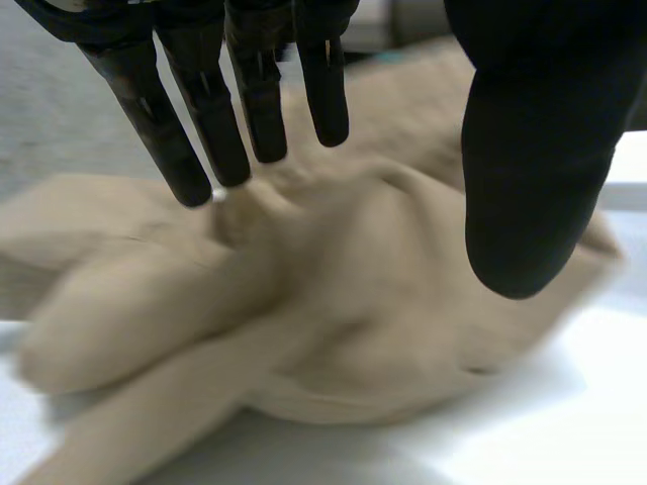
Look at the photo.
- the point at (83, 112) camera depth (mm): 620
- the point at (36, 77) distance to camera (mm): 572
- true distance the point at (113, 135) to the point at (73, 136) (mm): 61
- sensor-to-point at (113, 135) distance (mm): 658
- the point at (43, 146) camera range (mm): 587
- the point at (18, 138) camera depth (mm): 564
